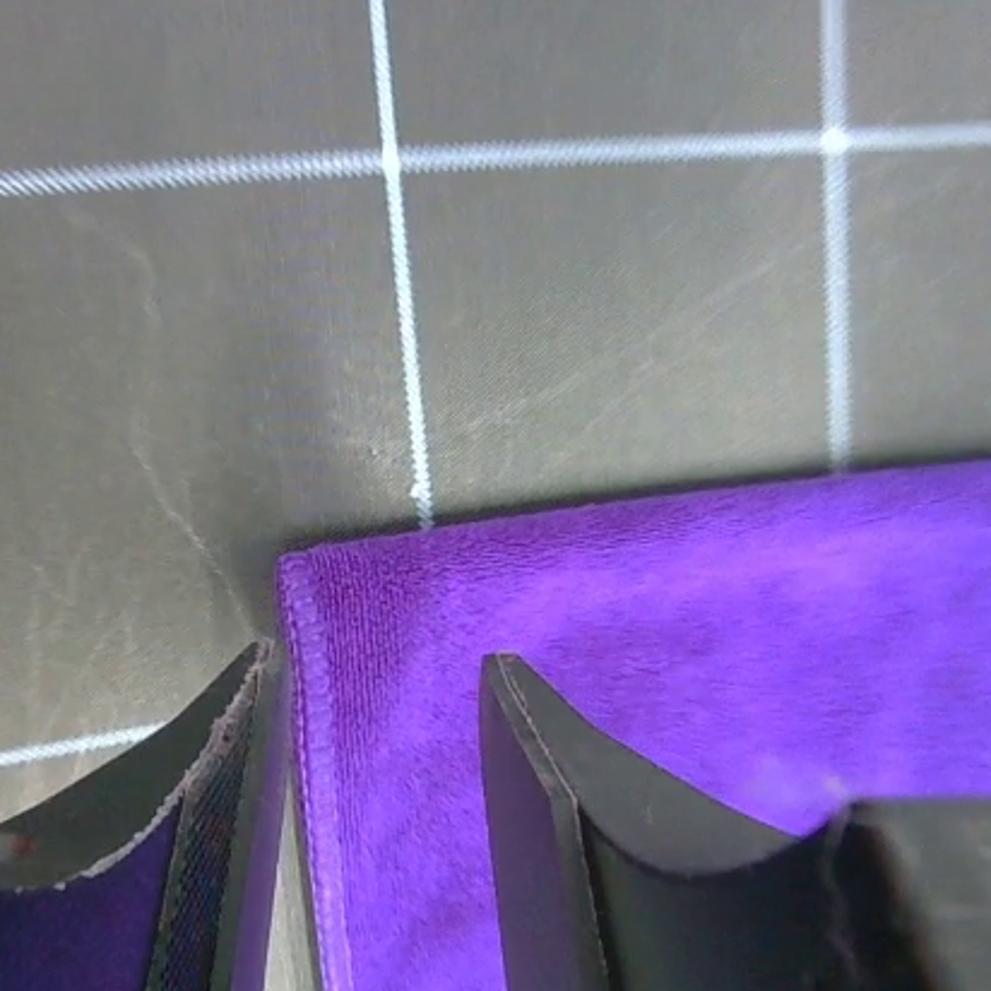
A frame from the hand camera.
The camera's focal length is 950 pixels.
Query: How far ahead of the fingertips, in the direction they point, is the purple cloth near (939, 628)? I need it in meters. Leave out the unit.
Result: 0.057
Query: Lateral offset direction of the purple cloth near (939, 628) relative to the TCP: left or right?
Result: right
